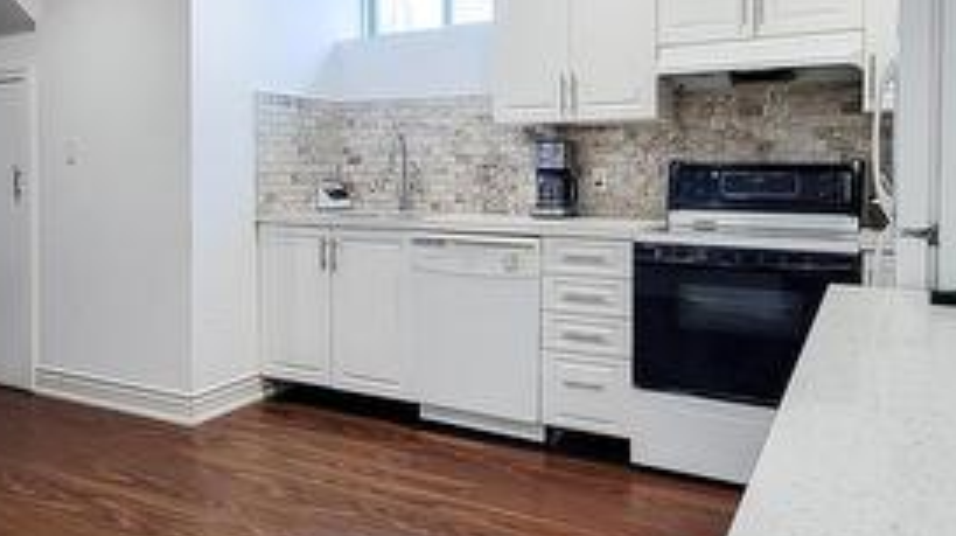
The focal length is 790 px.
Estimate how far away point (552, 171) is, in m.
3.809
